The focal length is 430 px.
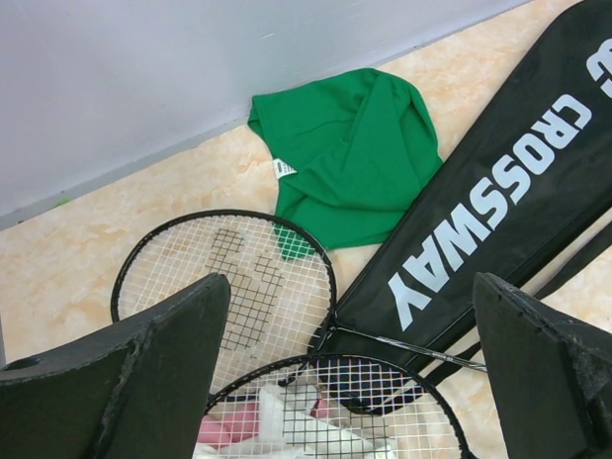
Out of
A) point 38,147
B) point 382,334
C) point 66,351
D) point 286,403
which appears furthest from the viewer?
point 38,147

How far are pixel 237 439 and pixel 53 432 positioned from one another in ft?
1.203

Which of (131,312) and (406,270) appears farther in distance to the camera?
(131,312)

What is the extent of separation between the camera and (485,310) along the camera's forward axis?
0.425ft

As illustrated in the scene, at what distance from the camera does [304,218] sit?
490 mm

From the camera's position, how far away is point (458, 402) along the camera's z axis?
0.396 meters

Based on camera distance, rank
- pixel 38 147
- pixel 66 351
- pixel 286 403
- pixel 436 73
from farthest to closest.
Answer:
pixel 436 73
pixel 38 147
pixel 286 403
pixel 66 351

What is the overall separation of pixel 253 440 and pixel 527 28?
646 millimetres

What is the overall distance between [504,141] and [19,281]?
0.604 metres

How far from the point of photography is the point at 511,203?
0.470 m

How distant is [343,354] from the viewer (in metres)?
0.409

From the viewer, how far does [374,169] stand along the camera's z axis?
0.479 m

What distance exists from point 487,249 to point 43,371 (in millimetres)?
452

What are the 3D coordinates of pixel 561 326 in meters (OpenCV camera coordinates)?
(0.057, 0.022, 0.090)

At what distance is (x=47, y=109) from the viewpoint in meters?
0.506

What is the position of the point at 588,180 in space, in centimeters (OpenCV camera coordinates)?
(32.8, -5.7, 46.3)

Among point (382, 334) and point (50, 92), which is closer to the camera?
point (382, 334)

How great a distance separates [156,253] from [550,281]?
444 mm

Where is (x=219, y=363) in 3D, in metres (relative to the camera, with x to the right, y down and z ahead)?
(-0.087, 0.138, 0.450)

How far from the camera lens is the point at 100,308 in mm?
502

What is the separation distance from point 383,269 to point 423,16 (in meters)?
0.384

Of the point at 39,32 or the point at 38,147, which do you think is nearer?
the point at 39,32

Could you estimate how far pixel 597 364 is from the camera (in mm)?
70
